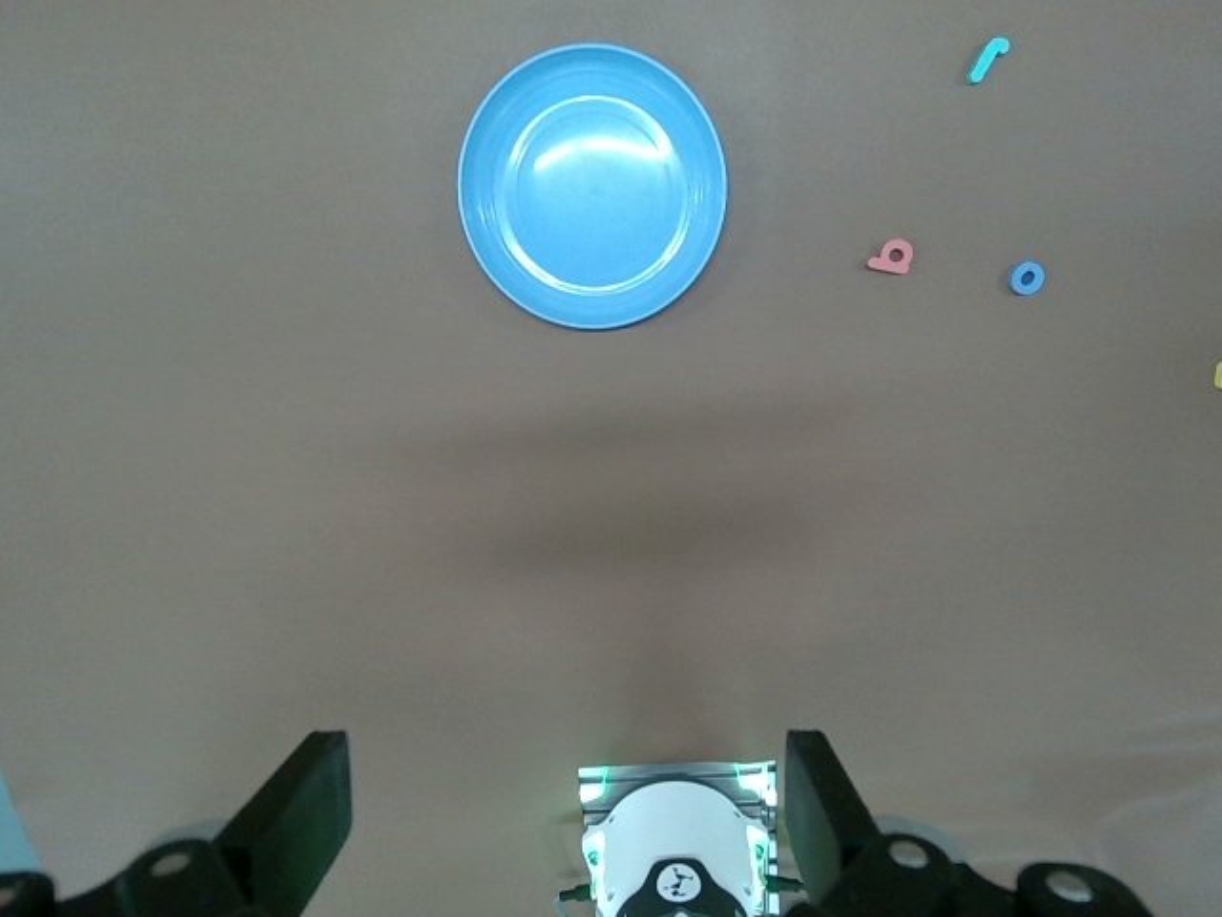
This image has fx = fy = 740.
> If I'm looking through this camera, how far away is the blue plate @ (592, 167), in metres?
about 0.553m
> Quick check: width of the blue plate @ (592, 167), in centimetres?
about 19.7cm
